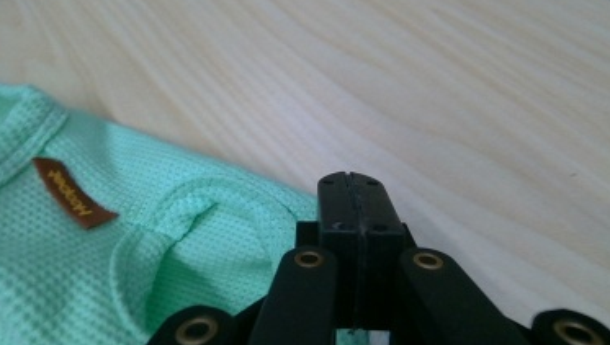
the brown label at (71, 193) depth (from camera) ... 13 cm
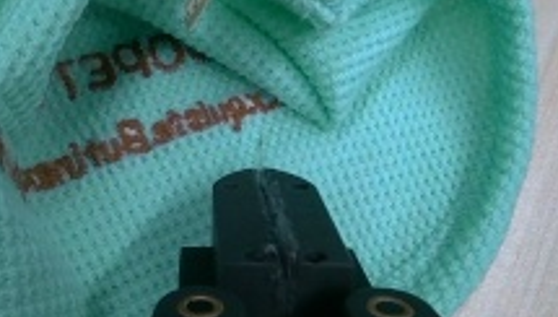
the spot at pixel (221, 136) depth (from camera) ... 10 cm
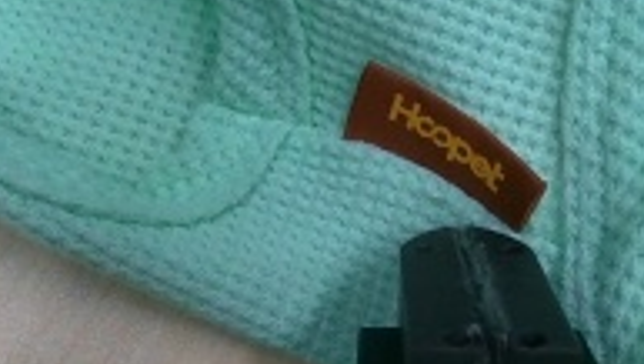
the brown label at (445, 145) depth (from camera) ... 10 cm
